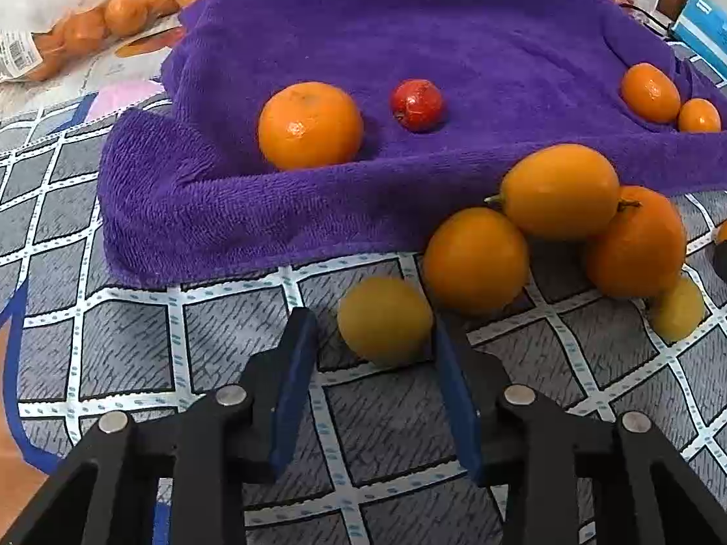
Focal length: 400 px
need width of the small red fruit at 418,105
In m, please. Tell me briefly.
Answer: My estimate is 0.024 m.
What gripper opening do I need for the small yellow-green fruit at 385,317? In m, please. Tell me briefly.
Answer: My estimate is 0.027 m.
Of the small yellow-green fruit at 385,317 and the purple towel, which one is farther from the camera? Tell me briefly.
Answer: Farther: the purple towel
